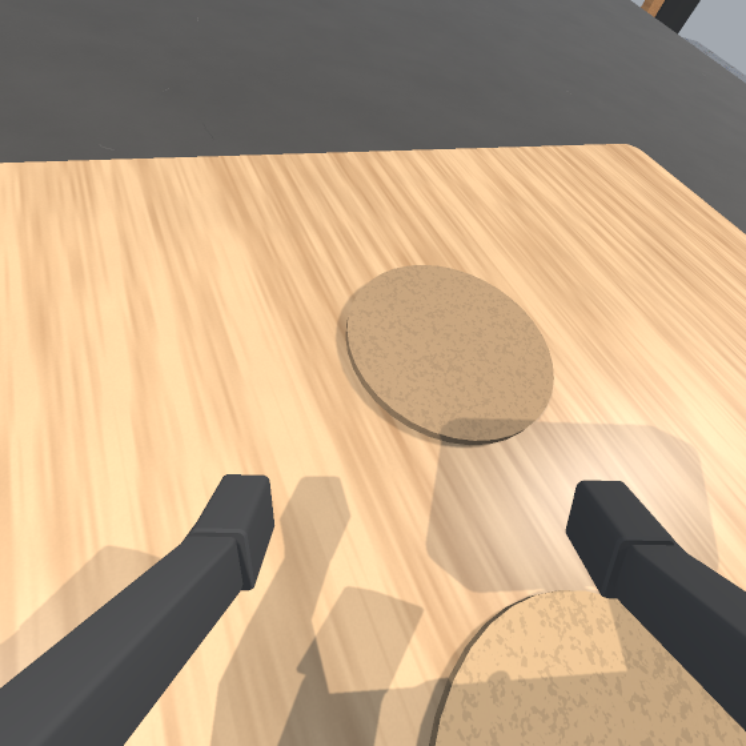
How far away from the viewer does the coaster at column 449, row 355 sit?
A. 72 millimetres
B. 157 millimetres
B
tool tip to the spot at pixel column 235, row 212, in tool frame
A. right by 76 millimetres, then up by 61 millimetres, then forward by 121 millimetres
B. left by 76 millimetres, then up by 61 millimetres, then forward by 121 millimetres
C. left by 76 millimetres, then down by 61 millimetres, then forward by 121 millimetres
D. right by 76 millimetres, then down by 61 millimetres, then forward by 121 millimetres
B
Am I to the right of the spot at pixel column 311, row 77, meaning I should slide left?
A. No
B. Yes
B
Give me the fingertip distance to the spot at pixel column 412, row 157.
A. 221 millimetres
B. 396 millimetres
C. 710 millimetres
A
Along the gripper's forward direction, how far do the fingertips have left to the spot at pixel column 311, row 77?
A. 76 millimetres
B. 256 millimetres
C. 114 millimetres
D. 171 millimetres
B
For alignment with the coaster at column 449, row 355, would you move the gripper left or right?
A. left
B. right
B
